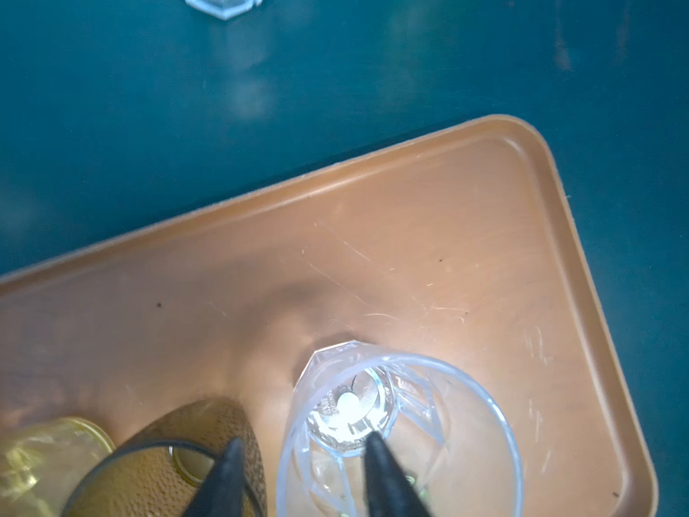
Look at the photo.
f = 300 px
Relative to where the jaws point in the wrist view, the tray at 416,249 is 1.6 cm up.
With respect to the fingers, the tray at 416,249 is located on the right.
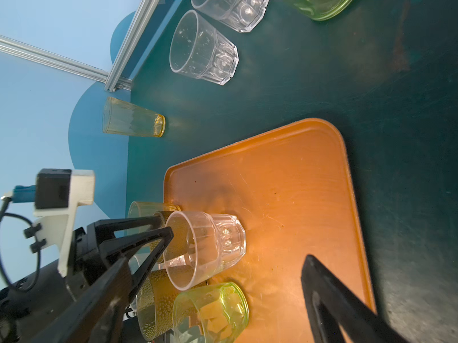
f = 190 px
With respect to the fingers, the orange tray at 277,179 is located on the right.
